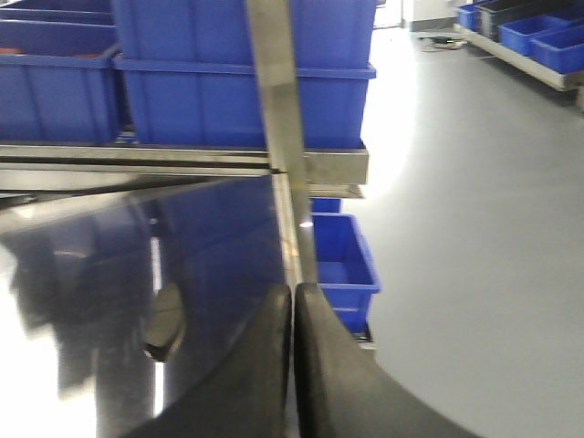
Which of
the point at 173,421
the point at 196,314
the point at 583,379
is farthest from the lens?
the point at 583,379

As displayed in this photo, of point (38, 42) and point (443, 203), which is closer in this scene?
point (38, 42)

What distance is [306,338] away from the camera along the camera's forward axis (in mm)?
89

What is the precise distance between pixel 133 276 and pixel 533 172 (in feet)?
7.736

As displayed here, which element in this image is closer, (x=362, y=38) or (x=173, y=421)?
(x=173, y=421)

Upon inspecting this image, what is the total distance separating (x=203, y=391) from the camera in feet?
0.234

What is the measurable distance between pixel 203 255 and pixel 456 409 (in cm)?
103.8

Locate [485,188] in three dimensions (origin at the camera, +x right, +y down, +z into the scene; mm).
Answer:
(986, -87, 2315)

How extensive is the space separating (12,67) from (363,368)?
90.7 centimetres

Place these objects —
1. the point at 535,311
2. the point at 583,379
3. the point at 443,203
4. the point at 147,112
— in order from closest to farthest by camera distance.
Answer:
the point at 147,112
the point at 583,379
the point at 535,311
the point at 443,203

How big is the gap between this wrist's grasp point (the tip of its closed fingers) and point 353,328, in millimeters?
1185

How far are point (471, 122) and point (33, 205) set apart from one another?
9.357 ft

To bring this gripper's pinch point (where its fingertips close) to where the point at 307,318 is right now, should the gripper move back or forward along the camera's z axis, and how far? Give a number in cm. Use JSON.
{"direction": "back", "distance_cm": 2.4}

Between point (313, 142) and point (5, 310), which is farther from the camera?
point (313, 142)

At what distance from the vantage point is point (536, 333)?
150.4 cm

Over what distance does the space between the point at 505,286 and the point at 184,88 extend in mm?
1419

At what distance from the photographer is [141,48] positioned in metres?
0.788

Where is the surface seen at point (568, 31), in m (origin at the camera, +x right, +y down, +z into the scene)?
(1.902, -1.205, 3.136)

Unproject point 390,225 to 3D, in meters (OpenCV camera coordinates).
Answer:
(0.456, 0.096, 2.111)

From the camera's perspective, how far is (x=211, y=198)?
76.1 centimetres

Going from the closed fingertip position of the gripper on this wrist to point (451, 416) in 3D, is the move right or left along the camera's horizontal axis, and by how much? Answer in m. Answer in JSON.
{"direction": "right", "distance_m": 0.447}

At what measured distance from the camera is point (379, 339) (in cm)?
153.8

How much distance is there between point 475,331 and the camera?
153.2 centimetres

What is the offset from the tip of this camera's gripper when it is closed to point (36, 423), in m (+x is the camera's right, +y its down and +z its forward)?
(-0.232, 0.169, 0.292)

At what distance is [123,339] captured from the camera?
49.6cm

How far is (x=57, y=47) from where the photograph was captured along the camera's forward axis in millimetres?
1073

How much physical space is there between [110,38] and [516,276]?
1.598 m
